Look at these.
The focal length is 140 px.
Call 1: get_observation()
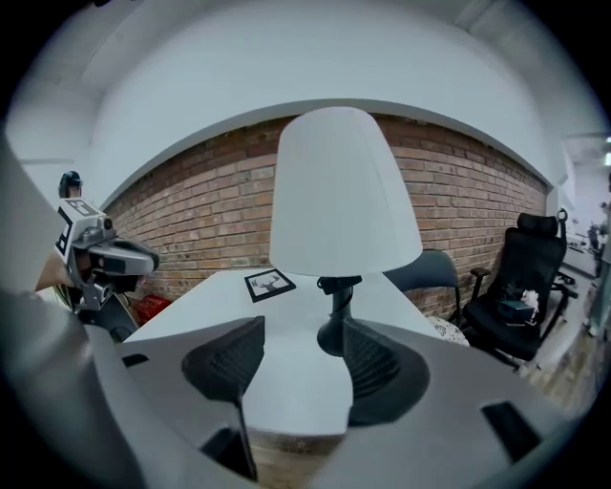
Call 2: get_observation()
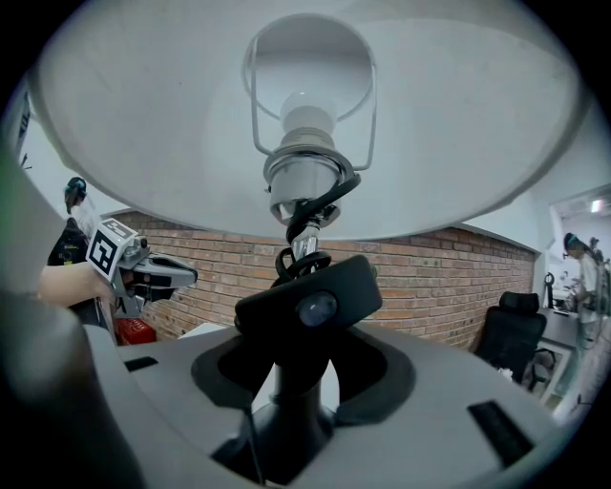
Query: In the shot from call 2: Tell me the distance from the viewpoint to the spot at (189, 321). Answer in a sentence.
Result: The depth is 0.705 metres.
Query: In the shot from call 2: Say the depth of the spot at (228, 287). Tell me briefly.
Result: 0.713 metres or so.
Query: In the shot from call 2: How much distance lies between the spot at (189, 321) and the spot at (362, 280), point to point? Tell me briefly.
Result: Somewhere around 1.095 metres.
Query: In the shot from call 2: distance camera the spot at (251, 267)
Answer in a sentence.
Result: Its depth is about 0.716 metres.
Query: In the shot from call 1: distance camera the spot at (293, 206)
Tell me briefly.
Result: 0.147 metres from the camera.
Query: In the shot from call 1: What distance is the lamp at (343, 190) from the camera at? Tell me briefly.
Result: Somewhere near 0.122 metres.
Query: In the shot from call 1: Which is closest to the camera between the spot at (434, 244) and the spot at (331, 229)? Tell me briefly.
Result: The spot at (331, 229), by the look of it.
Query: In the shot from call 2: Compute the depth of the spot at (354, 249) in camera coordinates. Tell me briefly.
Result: 0.698 metres, roughly.
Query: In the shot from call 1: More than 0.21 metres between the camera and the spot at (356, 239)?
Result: no
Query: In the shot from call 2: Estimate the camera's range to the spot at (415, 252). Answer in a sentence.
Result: It's 0.680 metres away.
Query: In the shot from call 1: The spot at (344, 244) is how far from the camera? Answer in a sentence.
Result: The camera is 0.121 metres from the spot at (344, 244).
